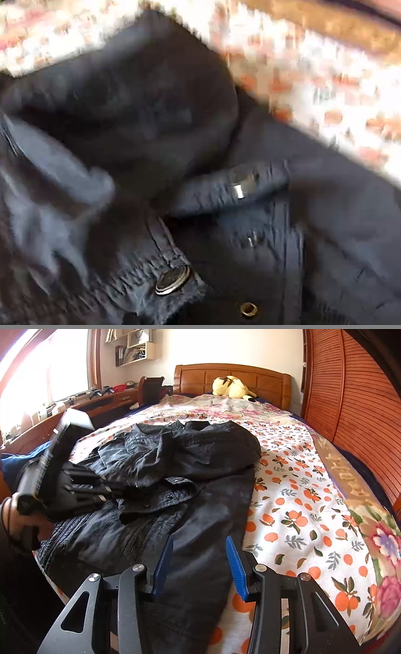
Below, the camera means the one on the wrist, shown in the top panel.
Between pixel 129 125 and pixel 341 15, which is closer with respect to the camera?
pixel 129 125

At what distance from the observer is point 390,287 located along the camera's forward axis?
146 millimetres

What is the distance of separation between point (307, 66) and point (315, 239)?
30.4cm

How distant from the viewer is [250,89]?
0.36 meters

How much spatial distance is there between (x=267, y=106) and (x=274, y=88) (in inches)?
2.37

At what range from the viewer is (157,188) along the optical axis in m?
0.19

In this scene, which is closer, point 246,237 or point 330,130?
point 246,237

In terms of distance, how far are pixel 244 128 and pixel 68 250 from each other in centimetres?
17.5

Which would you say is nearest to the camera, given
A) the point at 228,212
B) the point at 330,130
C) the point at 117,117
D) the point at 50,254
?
the point at 50,254

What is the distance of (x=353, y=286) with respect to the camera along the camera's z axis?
0.485ft

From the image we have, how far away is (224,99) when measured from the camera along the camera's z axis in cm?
26.8

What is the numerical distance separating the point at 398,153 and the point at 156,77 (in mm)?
219

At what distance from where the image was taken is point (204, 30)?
51.5cm

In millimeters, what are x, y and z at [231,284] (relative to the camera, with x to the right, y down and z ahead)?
(15, 56, 148)

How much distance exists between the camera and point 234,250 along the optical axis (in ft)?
0.54

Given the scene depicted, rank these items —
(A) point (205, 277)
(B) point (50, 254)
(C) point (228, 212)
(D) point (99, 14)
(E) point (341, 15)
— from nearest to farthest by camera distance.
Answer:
(B) point (50, 254) < (A) point (205, 277) < (C) point (228, 212) < (E) point (341, 15) < (D) point (99, 14)

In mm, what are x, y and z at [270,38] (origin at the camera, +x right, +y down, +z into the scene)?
(112, -199, 494)

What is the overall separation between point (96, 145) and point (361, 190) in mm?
172

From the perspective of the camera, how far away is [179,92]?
242 millimetres

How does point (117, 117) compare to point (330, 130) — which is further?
point (330, 130)

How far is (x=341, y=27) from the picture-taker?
0.52m

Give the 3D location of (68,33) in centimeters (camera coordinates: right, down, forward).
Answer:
(-26.5, -29.1, 64.1)

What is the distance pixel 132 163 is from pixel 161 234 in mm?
74
